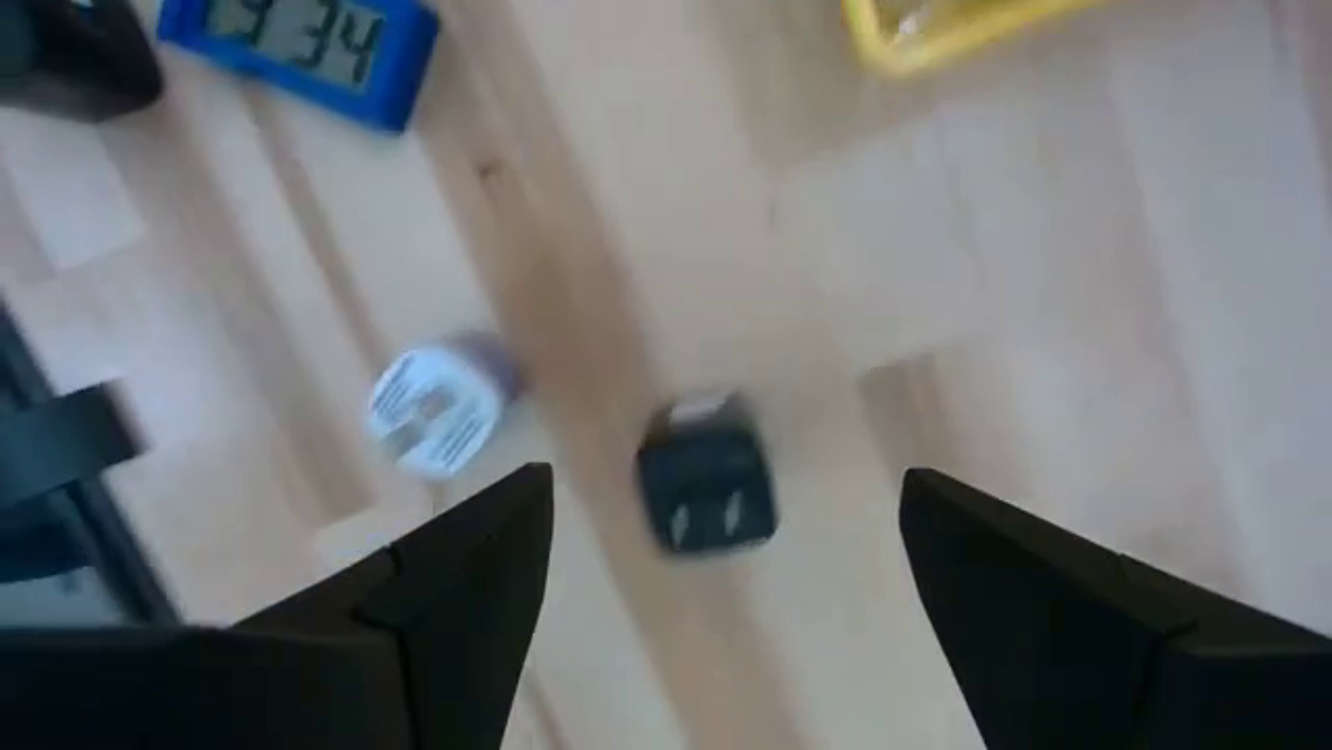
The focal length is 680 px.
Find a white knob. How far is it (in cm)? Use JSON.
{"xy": [436, 407], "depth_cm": 16.7}
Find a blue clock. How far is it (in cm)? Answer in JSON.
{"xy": [306, 48], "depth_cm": 17.4}
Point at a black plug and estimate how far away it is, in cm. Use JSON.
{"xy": [708, 478], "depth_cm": 16.2}
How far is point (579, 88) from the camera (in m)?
0.184
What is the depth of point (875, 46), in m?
0.135
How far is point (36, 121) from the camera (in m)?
0.194
